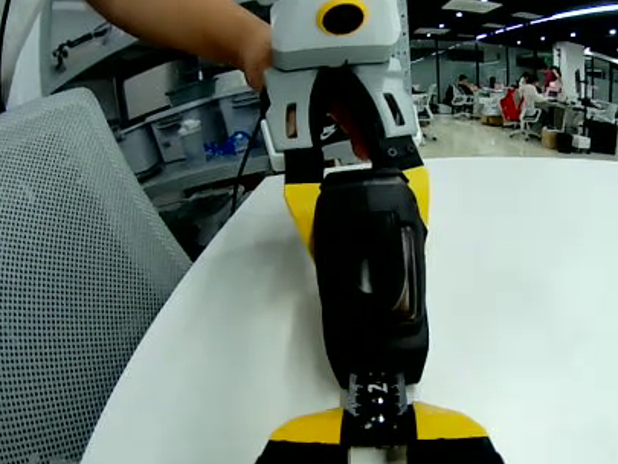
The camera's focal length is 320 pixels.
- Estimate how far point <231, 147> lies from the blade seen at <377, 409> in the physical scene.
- 1176 mm
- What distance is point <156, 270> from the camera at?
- 256 mm
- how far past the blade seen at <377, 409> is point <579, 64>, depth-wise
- 3227 mm
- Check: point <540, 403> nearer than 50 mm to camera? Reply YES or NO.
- NO
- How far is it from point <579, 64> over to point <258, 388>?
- 6022 mm
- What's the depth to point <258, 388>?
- 147 mm
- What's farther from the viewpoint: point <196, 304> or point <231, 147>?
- point <231, 147>
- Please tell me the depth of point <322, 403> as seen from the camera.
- 133 mm
